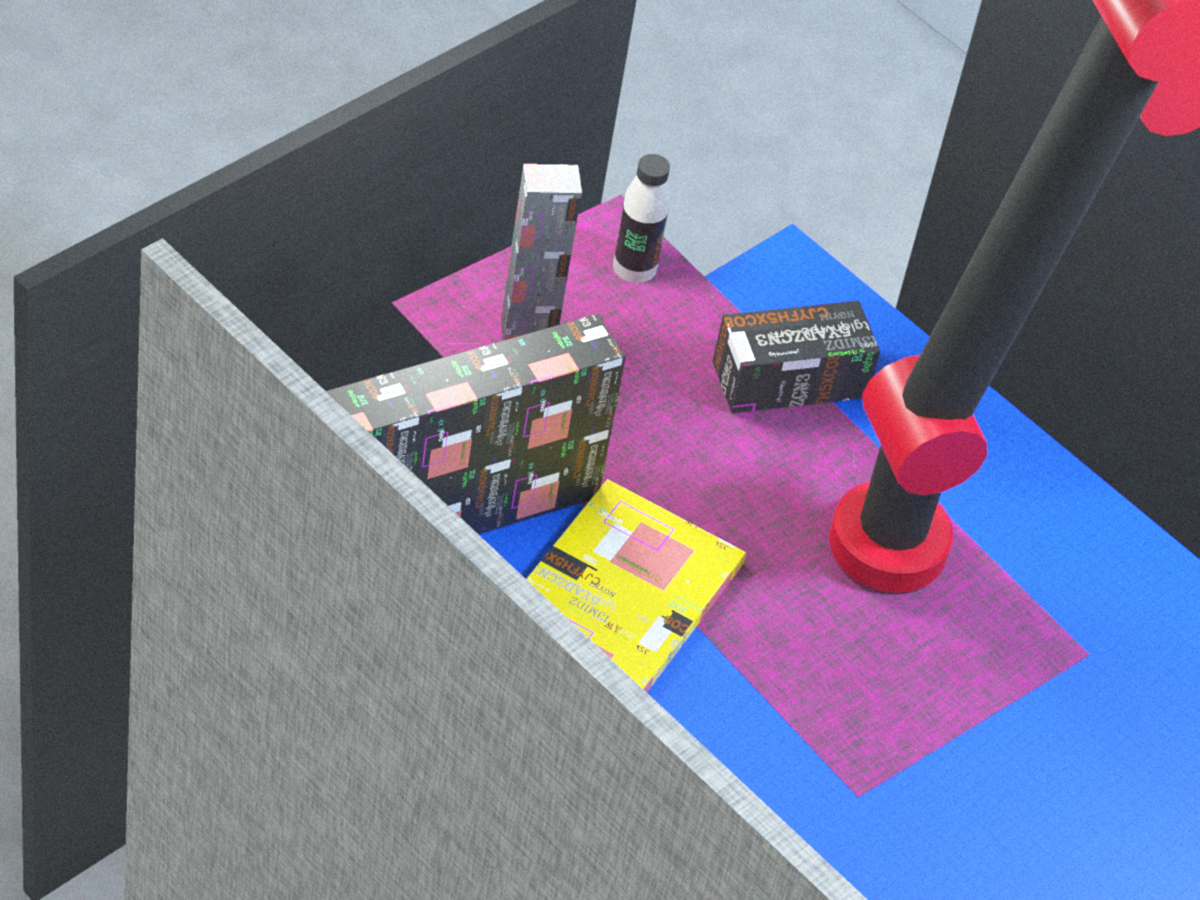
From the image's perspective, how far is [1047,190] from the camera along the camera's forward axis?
2.579 metres

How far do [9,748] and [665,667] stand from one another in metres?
1.136

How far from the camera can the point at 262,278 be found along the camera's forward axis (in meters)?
3.072

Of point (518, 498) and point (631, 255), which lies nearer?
point (518, 498)

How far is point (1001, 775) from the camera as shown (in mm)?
2782

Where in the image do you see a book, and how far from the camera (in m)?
(635, 579), 2.852 m

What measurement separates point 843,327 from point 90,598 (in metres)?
0.803

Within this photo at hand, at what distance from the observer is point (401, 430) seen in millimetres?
2715

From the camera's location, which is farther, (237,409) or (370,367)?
(370,367)

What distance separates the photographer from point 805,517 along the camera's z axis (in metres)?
2.944

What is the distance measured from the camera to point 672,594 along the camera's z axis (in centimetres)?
284.6

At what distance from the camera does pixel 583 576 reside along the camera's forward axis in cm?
284.7

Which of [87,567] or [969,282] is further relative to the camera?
[87,567]

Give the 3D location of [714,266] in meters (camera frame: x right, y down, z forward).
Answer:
(0.152, -0.243, 4.315)

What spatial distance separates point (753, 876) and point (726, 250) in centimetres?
220.1

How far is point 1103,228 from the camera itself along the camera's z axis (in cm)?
322.2

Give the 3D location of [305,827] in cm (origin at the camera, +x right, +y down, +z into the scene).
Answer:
(-24.7, 31.7, 272.8)

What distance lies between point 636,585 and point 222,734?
15.07 inches
